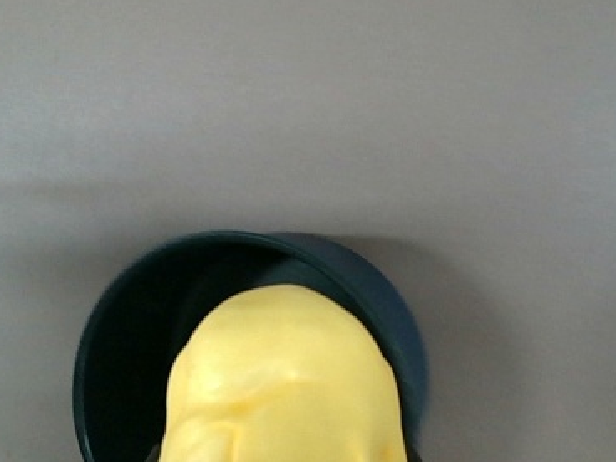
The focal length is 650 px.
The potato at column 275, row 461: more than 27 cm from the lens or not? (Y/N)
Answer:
N
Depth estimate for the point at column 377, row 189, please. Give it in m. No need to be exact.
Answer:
0.35 m
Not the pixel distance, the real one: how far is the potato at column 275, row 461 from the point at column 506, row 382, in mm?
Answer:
246 mm
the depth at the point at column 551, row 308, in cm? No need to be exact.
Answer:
33 cm
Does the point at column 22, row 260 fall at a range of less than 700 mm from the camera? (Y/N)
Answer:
Y
